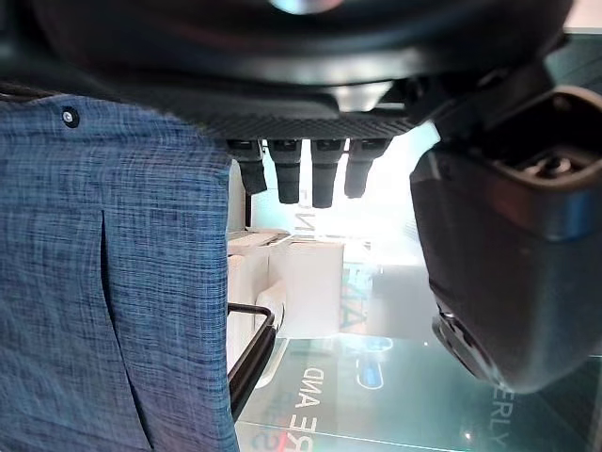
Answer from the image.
1. Which is further into the scene, the point at [202, 280] or the point at [514, 383]?
the point at [202, 280]
2. How far is the point at [137, 298] away from the point at [441, 152]?
0.220 m
3. Depth reading at the point at [460, 131]?
0.062 m
4. Depth of the point at [137, 298] from the viewer?
0.206 m
5. Compared with the point at [256, 120], is the point at [135, 237] closer to the camera? Answer yes or no.
no
6. I want to know how far the point at [441, 152] is from the camera.
0.065 m
